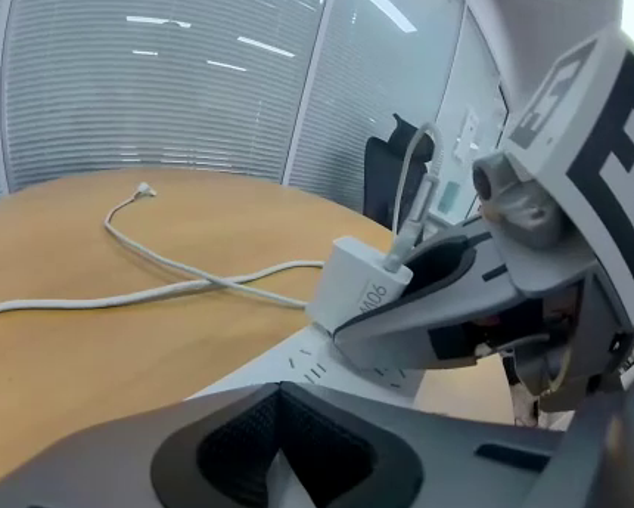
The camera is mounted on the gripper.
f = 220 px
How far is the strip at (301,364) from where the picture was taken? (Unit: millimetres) 125 millimetres.
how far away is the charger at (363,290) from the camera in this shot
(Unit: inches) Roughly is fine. 5 inches.
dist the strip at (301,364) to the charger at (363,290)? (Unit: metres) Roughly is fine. 0.06 metres.
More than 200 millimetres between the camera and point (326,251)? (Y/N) Y.
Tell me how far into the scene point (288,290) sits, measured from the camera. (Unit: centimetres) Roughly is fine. 23 centimetres.
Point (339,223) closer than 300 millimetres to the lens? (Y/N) N.
